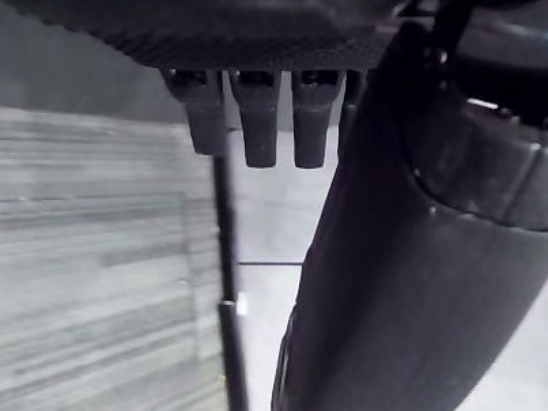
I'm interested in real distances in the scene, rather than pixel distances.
* **distance from the spot at 282,207 to the spot at 76,251:** 31.4 cm
* **the spot at 282,207 or the spot at 50,350 in front:** the spot at 50,350
* **measured depth of the spot at 491,63:** 4.8 cm
